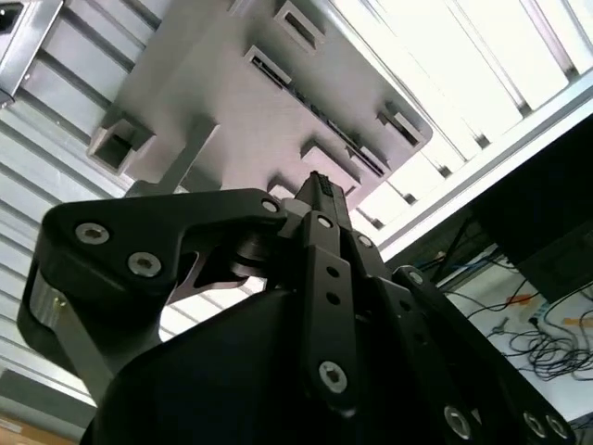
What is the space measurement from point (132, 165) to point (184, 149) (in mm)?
104

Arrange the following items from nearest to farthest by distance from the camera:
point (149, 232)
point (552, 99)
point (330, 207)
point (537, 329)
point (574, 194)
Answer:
point (149, 232) < point (330, 207) < point (552, 99) < point (574, 194) < point (537, 329)

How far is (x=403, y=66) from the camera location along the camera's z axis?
0.28 meters

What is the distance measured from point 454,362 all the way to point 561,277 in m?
1.16

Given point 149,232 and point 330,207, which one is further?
point 330,207

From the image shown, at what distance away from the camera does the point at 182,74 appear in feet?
0.93

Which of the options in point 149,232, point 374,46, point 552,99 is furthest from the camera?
point 552,99

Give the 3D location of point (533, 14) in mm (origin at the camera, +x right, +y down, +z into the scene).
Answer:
(173, -150, 264)

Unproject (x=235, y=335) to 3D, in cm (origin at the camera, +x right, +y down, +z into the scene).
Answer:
(-1.2, 2.2, 7.1)

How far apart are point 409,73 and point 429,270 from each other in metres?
1.17

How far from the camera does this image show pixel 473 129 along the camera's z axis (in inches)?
12.30

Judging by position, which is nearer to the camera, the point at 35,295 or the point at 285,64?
the point at 35,295

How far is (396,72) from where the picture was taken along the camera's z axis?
0.29m

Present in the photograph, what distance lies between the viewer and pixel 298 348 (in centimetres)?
6.8

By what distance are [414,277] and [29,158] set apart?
0.36 meters

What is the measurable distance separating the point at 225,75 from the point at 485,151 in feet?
0.76

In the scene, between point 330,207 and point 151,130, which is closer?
point 330,207

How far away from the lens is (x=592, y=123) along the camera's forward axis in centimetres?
104.7

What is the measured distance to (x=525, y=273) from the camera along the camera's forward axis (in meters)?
1.01

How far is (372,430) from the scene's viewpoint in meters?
0.07

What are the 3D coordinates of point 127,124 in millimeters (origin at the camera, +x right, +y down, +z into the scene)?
(-135, -77, 294)

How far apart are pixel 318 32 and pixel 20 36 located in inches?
8.48

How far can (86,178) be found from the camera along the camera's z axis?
1.111ft
